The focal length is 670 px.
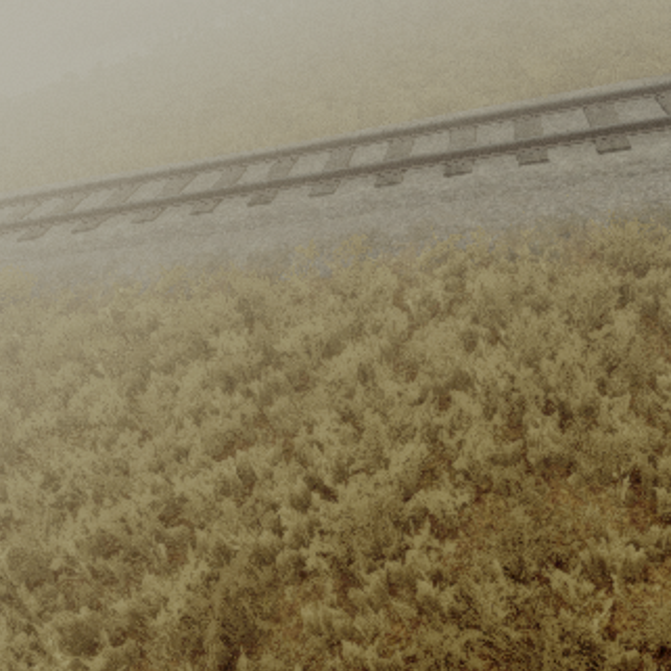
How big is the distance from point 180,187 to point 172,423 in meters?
6.60

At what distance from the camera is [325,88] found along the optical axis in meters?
17.9

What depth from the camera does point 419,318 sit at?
26.9 feet

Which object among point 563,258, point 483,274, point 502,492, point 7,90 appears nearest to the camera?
point 502,492

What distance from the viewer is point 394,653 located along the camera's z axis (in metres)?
4.89

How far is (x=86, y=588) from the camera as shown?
558 centimetres

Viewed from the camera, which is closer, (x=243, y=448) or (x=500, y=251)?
(x=243, y=448)

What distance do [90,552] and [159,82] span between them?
22.6m

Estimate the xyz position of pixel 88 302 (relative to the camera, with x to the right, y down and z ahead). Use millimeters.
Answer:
(-3893, -536, 10428)

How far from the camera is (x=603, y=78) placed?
42.8 feet

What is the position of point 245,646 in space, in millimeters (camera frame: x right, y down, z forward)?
(-688, 2358, 5130)

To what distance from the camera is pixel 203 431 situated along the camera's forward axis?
22.6ft

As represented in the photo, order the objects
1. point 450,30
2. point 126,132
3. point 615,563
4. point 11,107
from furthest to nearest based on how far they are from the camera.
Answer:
1. point 11,107
2. point 450,30
3. point 126,132
4. point 615,563

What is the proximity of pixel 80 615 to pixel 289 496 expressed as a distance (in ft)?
6.30

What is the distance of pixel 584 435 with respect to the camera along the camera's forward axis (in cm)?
535

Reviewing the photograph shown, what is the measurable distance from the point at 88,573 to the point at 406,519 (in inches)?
111

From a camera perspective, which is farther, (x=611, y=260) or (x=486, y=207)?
(x=486, y=207)

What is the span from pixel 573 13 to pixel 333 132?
357 inches

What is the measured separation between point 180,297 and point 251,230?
66.6 inches

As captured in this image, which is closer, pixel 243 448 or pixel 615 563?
pixel 615 563

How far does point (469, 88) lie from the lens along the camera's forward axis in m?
15.0

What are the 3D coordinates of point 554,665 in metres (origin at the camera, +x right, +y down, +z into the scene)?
(1.35, 2.04, 4.24)
